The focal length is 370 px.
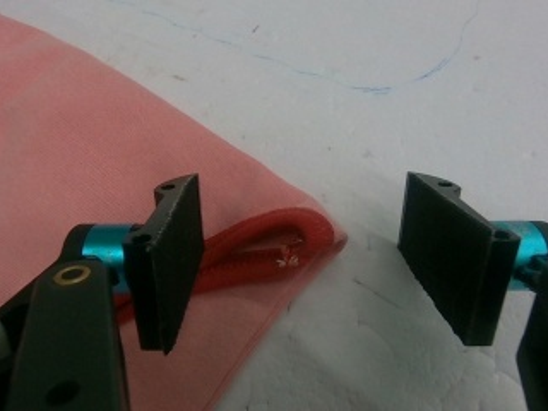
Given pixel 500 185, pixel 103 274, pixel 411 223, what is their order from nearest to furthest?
pixel 103 274, pixel 411 223, pixel 500 185

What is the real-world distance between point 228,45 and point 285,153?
60 millimetres

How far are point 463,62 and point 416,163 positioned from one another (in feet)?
0.169

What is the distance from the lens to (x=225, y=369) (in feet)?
0.311

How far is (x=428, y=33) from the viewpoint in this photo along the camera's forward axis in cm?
14.9

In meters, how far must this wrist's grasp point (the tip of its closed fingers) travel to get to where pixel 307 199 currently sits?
0.009

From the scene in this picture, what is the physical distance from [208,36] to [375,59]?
70 mm

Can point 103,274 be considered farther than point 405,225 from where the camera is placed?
No

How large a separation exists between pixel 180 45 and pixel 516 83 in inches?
5.10

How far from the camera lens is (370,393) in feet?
0.297

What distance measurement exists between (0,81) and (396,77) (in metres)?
0.143

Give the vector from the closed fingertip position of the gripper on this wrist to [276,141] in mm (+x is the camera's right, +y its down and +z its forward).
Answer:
(-5, -28, 15)

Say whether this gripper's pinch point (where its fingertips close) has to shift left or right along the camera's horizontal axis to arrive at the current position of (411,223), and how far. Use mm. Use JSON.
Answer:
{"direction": "right", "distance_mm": 26}

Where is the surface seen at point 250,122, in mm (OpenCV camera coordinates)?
(-8, -30, 133)

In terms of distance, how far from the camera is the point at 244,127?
0.132m

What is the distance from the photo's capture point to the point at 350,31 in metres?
0.152

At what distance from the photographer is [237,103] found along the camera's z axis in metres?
0.137

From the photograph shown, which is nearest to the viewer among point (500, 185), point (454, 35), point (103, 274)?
point (103, 274)

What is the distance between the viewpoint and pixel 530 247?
0.071 meters

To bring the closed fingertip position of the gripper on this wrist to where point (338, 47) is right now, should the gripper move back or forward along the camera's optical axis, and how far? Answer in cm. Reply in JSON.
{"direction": "forward", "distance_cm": 3.6}

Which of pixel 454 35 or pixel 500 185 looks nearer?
pixel 500 185

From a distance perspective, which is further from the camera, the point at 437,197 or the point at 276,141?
the point at 276,141

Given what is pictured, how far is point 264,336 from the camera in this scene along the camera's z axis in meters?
0.098

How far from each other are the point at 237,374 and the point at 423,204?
0.061 meters

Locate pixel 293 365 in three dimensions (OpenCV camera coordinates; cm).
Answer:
(0.5, 4.1, 9.4)

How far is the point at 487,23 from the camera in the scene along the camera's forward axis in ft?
0.491

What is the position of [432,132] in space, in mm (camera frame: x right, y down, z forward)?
(53, -24, 126)
